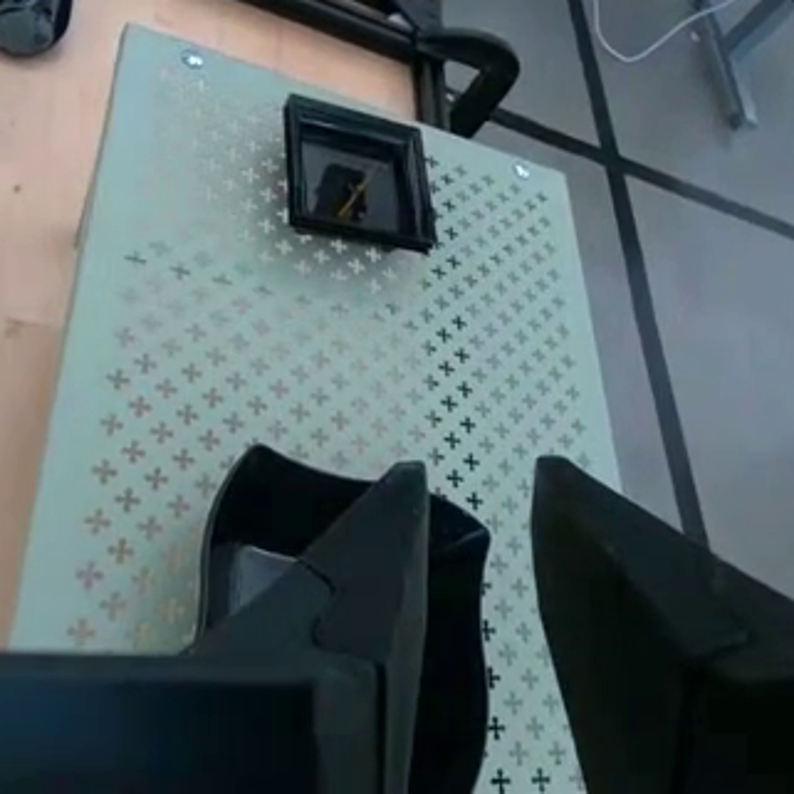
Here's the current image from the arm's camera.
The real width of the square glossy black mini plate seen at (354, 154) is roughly 6.1 centimetres.
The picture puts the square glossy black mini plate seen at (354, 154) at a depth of 34.5 centimetres.
